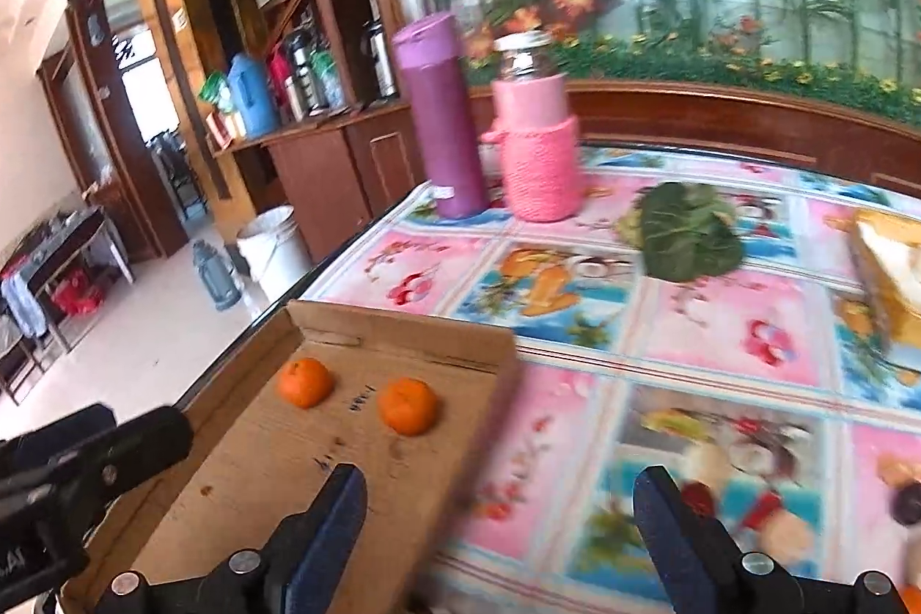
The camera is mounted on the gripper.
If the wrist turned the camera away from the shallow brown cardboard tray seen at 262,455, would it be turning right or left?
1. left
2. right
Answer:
2.
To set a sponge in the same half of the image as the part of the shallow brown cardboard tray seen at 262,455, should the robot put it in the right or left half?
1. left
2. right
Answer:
1.
